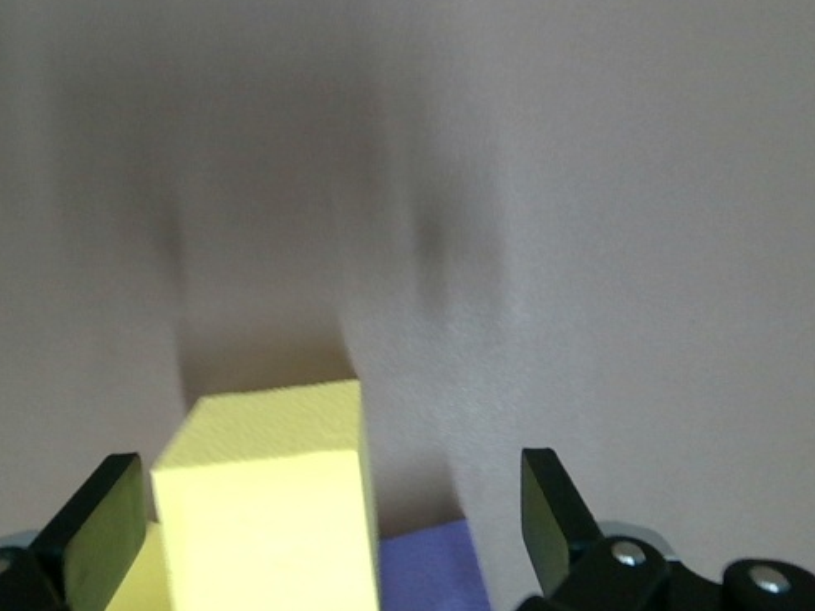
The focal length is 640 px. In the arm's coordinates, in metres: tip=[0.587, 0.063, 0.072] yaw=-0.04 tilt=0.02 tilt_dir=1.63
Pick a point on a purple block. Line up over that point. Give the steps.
Purple block: pixel (429, 575)
Where the gripper would land: (341, 401)
Error right in the picture ~ 0.028 m
Error up in the picture ~ -0.059 m
Picture right, in the arm's axes = (cos(yaw), sin(yaw)) = (cos(-0.04), sin(-0.04)) = (0.999, -0.040)
Picture up, in the arm's axes = (-sin(yaw), cos(yaw)) = (0.040, 0.999)
Move = error right * picture right + error up * picture up = 0.028 * (0.999, -0.040) + (-0.059) * (0.040, 0.999) = (0.026, -0.060) m
New position = tip + move = (0.587, 0.063) + (0.026, -0.060) = (0.613, 0.003) m
Length of the move = sqrt(0.026**2 + (-0.060)**2) = 0.065 m
Lined up before moving (within 0.02 m)? 0.065 >= 0.02, so no
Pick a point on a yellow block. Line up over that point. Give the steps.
Yellow block: pixel (269, 509)
Where the gripper would land: (341, 401)
Error right in the picture ~ -0.019 m
Error up in the picture ~ -0.022 m
Picture right, in the arm's axes = (cos(yaw), sin(yaw)) = (cos(-0.04), sin(-0.04)) = (0.999, -0.040)
Picture up, in the arm's axes = (-sin(yaw), cos(yaw)) = (0.040, 0.999)
Move = error right * picture right + error up * picture up = -0.019 * (0.999, -0.040) + (-0.022) * (0.040, 0.999) = (-0.020, -0.021) m
New position = tip + move = (0.587, 0.063) + (-0.020, -0.021) = (0.567, 0.042) m
Length of the move = sqrt((-0.020)**2 + (-0.021)**2) = 0.029 m
Lined up before moving (within 0.02 m)? 0.029 >= 0.02, so no
